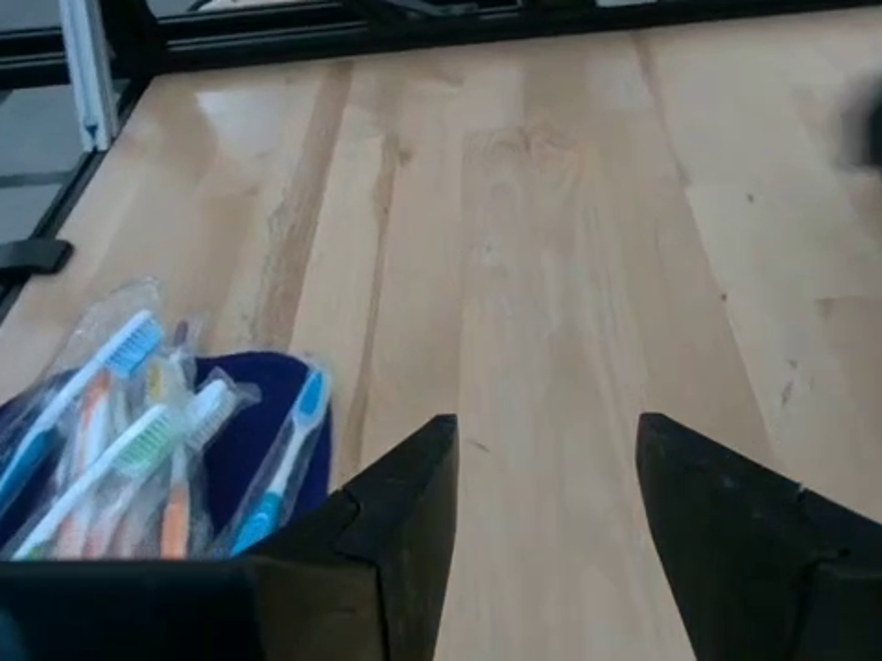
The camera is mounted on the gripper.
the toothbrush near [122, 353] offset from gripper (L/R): 17.3 centimeters left.
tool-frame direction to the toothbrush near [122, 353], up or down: Down.
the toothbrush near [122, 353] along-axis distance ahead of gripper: 14.8 centimeters.
